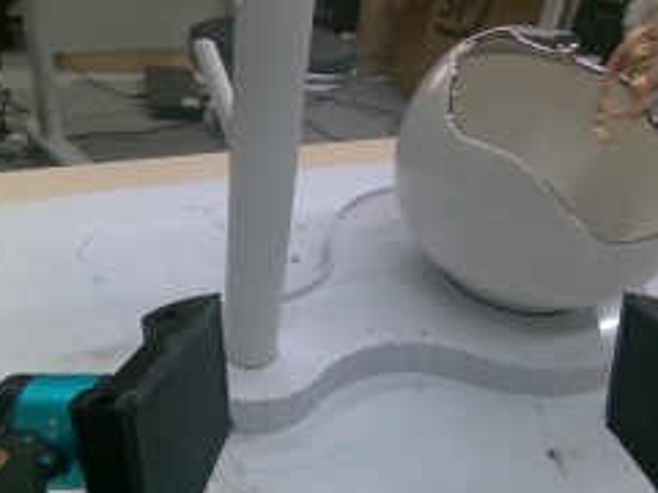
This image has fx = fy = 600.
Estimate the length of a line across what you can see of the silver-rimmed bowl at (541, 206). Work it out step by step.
Physical size ≈ 12.6 cm
Edge pixels: (423, 82), (652, 278)
Size in the image = √((652 − 423)² + (278 − 82)²) = 301 px
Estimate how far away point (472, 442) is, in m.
0.23
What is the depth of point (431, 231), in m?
0.25
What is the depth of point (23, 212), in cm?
29.2
